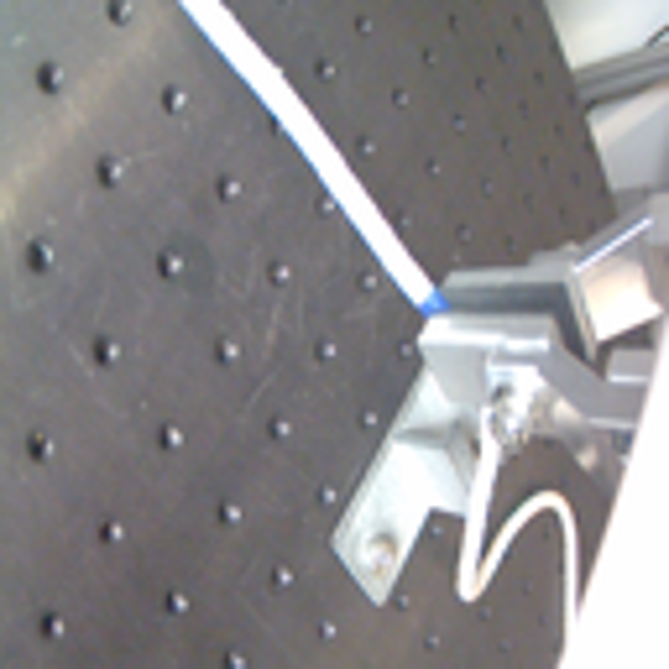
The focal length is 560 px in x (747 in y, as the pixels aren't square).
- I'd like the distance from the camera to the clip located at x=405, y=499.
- Estimated at 19.7cm.
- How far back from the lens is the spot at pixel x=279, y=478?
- I'd say 16.9cm.
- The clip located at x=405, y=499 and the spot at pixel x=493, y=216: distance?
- Approximately 10.3cm.
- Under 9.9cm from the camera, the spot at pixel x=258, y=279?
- no
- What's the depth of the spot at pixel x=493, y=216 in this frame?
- The depth is 23.6cm.
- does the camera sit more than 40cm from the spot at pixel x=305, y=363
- no
